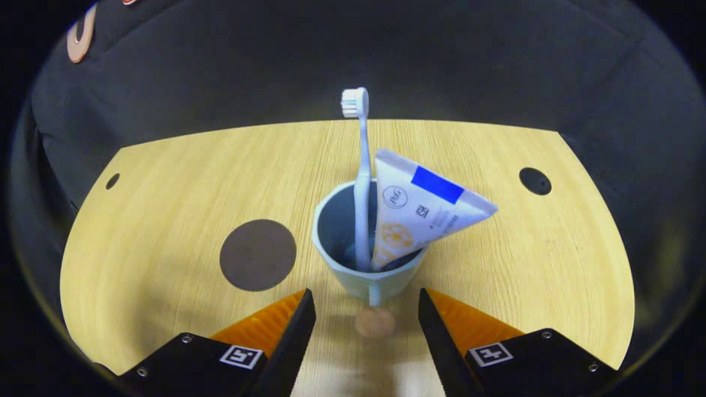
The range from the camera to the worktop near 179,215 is 28.7 cm.
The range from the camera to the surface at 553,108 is 27.7 cm.
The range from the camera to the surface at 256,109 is 35.7 cm.
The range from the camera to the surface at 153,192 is 32.4 cm.
